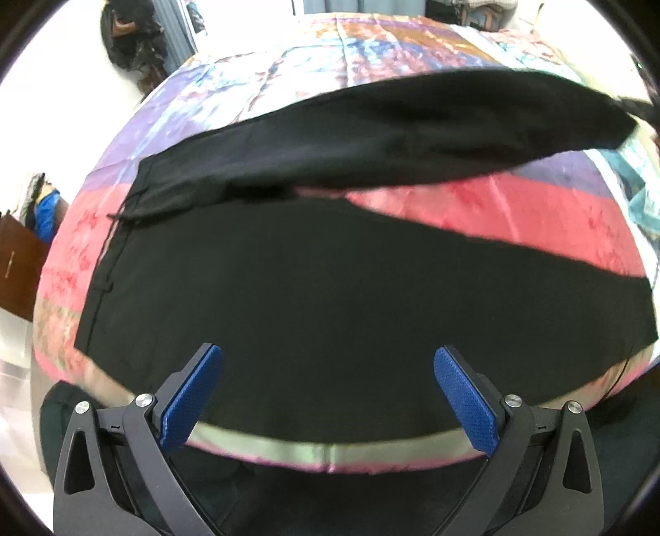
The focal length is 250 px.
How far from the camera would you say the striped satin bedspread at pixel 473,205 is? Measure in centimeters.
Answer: Approximately 24.7 centimeters.
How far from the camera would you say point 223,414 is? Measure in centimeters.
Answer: Approximately 17.1 centimeters.
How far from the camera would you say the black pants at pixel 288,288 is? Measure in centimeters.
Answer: Approximately 21.0 centimeters.
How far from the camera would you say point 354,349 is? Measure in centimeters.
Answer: Approximately 18.9 centimeters.
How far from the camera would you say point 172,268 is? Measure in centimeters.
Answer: Approximately 22.4 centimeters.
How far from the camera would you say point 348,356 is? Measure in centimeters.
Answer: Approximately 18.7 centimeters.
